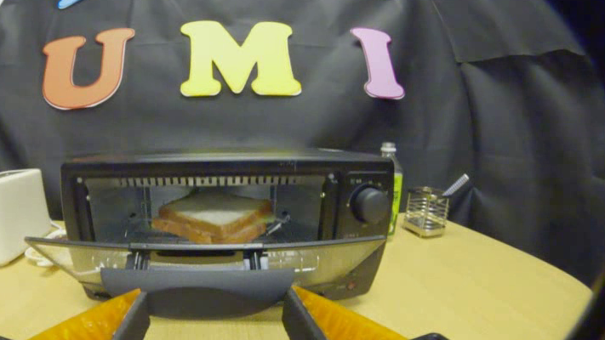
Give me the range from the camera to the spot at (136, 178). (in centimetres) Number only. 19.3
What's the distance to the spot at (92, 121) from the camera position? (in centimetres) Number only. 56.2
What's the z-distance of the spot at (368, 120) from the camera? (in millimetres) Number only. 812
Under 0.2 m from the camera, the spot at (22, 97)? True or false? False
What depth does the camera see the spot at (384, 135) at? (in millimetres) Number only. 831
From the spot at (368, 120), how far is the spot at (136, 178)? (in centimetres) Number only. 72.4
